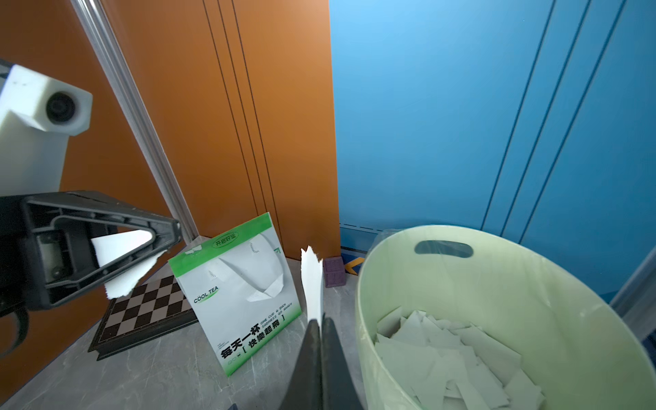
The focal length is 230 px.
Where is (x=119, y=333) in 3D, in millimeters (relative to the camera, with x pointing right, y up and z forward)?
(-482, -299, 550)

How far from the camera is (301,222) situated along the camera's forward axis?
2.247ft

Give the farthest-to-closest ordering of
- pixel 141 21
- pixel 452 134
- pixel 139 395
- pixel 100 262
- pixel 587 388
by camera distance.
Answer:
pixel 141 21 > pixel 139 395 > pixel 452 134 > pixel 587 388 > pixel 100 262

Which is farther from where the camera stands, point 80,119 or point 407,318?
point 407,318

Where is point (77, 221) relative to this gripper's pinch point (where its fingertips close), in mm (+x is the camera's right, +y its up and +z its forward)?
(-159, 38, 54)

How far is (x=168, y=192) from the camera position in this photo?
2.657ft

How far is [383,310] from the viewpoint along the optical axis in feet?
1.366

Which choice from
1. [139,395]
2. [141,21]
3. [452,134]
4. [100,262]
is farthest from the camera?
[141,21]

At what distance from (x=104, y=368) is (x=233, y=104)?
25.46 inches

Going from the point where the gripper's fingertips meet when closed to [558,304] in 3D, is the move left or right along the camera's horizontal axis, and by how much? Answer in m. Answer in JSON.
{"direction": "right", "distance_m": 0.297}

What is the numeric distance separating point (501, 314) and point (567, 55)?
374 millimetres

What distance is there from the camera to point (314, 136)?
21.13 inches

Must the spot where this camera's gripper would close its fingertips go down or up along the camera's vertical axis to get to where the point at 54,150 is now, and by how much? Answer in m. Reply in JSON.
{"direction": "up", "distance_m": 0.083}

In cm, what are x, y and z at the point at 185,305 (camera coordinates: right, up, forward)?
(-35.3, -25.6, 59.9)

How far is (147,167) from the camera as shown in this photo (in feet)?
2.442

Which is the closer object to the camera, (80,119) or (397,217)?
(80,119)

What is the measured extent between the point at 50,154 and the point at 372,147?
1.519ft

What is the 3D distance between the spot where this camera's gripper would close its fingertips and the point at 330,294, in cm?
57.5

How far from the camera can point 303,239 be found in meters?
0.717

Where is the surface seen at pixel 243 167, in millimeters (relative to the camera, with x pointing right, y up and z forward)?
(-222, 88, 662)

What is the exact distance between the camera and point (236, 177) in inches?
27.33

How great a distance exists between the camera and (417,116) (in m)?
0.443

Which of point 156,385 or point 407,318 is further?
point 156,385

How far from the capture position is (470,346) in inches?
16.17

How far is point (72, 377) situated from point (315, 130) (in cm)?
75.3

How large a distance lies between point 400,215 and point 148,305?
27.12 inches

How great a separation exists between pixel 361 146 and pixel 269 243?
0.926 feet
